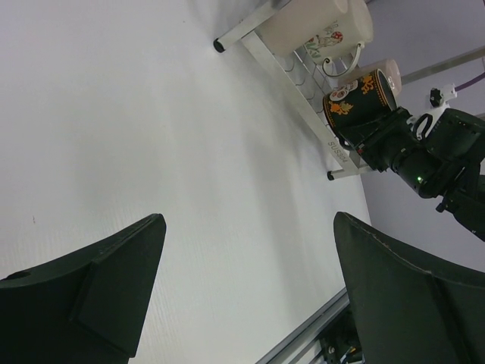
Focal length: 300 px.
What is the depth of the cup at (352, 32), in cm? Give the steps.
Physical size: about 13.0 cm
Edges: (321, 63), (370, 16)
Apparent size = sqrt((370 - 321)^2 + (63 - 16)^2) = 68 px
Distance from the camera = focal length * physical size / apparent size = 300 * 13.0 / 68 = 57.4 cm
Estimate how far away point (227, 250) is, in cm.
44.3
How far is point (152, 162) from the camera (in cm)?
38.1
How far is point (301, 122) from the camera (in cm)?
64.6
